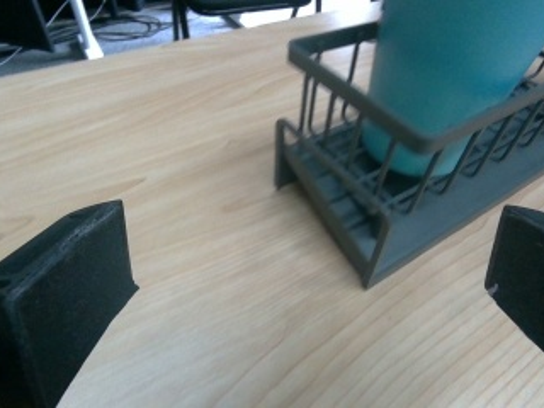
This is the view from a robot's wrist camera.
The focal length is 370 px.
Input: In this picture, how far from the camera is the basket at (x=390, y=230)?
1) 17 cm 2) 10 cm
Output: 1) 17 cm
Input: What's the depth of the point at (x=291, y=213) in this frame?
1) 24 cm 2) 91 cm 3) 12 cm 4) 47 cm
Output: 1) 24 cm
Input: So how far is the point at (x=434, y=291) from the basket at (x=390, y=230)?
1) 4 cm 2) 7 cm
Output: 2) 7 cm
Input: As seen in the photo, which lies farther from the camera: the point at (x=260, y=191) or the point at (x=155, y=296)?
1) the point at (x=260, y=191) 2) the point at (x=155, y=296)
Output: 1) the point at (x=260, y=191)
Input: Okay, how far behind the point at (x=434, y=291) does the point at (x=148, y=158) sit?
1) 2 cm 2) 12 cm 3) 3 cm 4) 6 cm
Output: 4) 6 cm
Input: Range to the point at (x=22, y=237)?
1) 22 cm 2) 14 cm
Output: 1) 22 cm
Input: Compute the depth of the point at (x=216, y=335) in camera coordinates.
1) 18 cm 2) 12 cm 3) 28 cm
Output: 1) 18 cm
